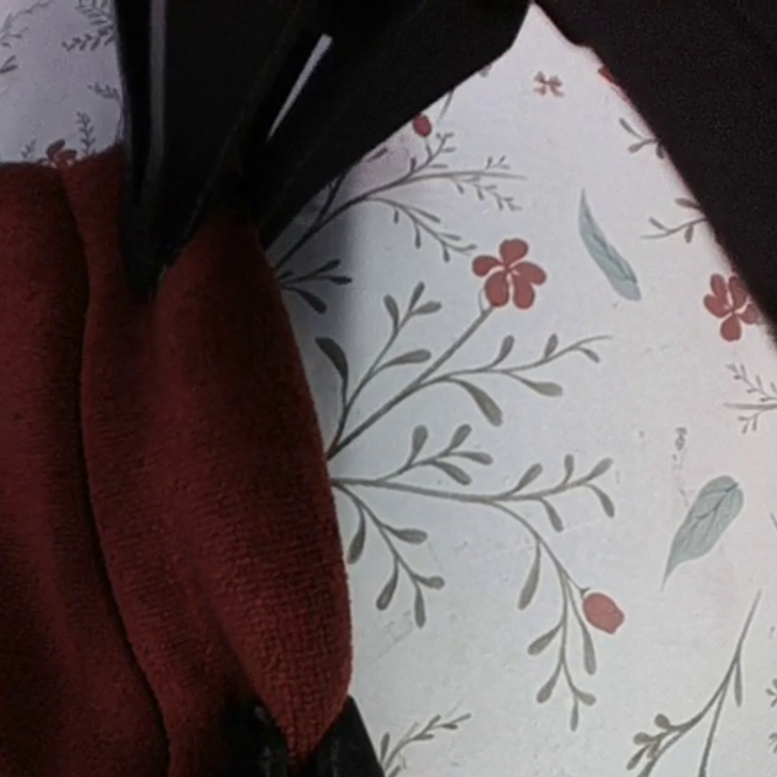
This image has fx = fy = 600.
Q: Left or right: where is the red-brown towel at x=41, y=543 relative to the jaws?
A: Going by the photo, left.
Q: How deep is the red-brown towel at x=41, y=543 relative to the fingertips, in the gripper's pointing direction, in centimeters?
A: 2.3 cm more.
